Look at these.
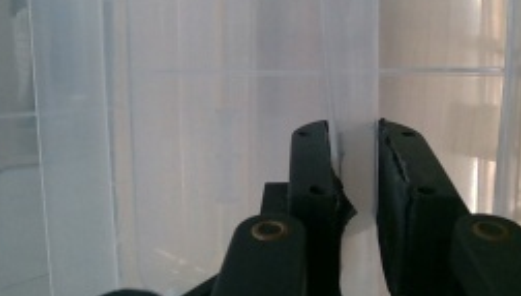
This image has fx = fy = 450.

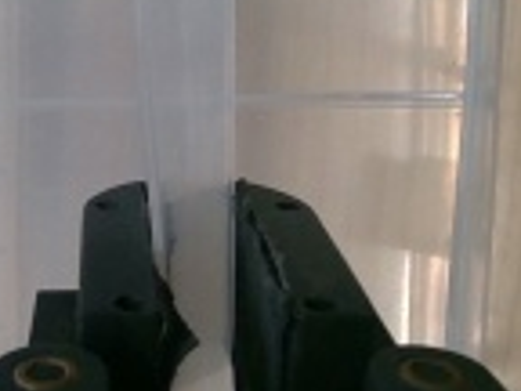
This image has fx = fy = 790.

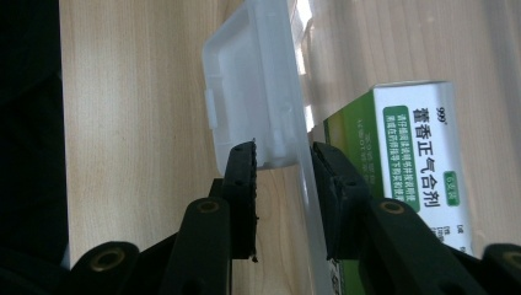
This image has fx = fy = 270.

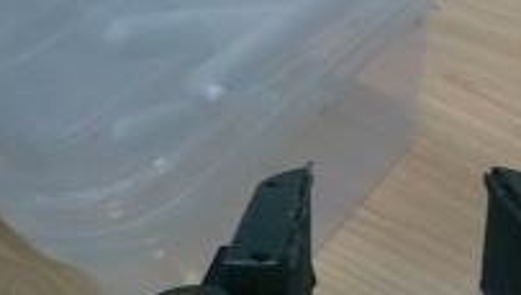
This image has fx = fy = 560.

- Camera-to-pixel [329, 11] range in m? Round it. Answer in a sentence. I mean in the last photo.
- It's 0.18 m away.
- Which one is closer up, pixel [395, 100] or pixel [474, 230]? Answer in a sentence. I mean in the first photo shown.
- The closer one is pixel [474, 230].
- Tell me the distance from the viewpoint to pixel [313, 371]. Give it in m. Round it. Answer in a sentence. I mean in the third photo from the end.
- It's 0.09 m away.
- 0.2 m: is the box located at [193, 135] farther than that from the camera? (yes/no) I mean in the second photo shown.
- no
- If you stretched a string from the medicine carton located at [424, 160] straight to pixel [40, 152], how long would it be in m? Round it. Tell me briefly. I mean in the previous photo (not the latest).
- Around 0.30 m.
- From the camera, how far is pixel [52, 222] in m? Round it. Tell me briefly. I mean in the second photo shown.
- Somewhere near 0.21 m.
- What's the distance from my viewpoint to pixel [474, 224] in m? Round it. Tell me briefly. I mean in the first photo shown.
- 0.07 m or so.
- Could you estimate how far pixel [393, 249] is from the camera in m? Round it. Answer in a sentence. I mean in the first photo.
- It's 0.09 m away.
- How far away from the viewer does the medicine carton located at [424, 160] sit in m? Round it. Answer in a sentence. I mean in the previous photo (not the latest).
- It's about 0.09 m away.
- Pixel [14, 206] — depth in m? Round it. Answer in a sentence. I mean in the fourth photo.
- I'd say 0.16 m.
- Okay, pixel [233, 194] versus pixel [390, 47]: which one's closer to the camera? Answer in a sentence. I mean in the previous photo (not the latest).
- Pixel [233, 194] is closest.
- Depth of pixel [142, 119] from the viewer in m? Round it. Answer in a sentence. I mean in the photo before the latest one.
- I'd say 0.19 m.
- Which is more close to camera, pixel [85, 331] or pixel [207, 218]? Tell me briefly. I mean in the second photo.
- pixel [85, 331]
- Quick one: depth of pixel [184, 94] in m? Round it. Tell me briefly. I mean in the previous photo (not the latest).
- 0.19 m, roughly.
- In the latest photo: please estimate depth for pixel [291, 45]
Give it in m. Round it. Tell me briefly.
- Approximately 0.17 m.
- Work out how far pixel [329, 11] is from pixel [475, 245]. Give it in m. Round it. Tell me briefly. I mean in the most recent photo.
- Straight line: 0.13 m.
